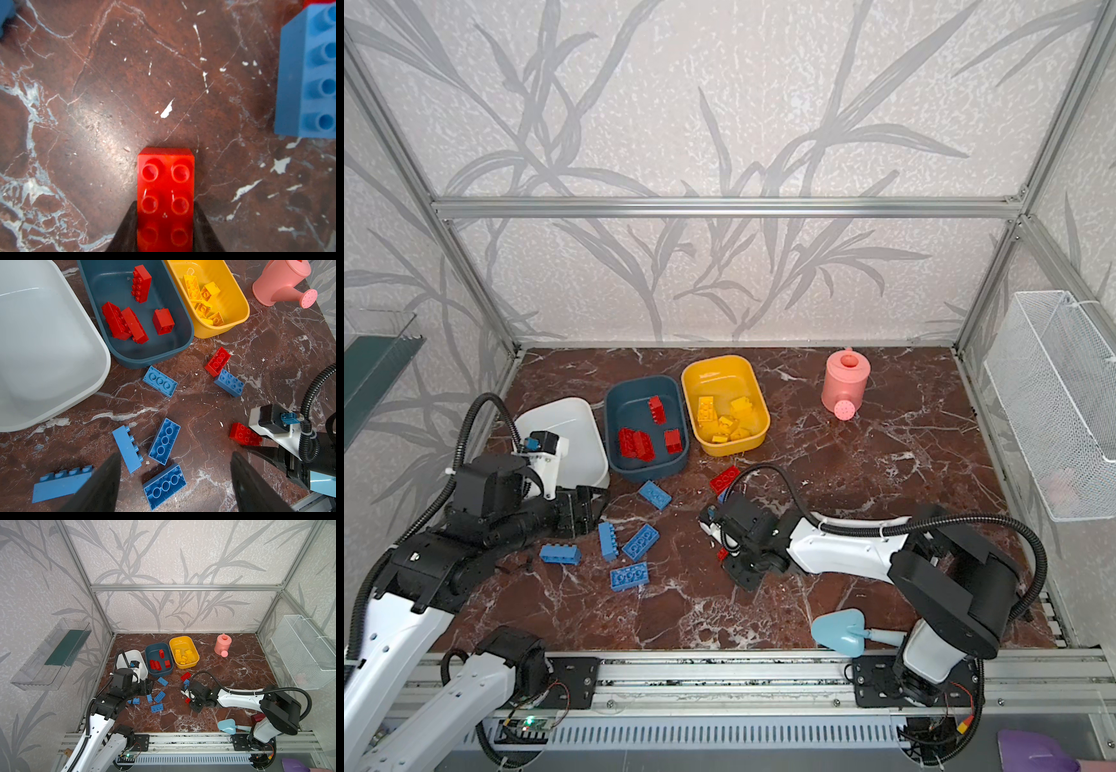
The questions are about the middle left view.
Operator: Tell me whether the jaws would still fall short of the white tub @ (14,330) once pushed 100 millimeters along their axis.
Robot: Yep.
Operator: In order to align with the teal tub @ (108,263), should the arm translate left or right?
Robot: I'd say left.
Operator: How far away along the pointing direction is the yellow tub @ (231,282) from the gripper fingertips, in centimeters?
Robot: 38.8 centimeters forward.
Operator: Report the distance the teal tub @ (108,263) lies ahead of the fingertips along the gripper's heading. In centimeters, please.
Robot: 33.6 centimeters from the fingertips.
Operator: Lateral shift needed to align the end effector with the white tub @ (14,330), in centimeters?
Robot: About 26.6 centimeters to the left, I think.
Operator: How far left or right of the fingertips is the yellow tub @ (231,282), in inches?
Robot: 5.8 inches to the right or so.
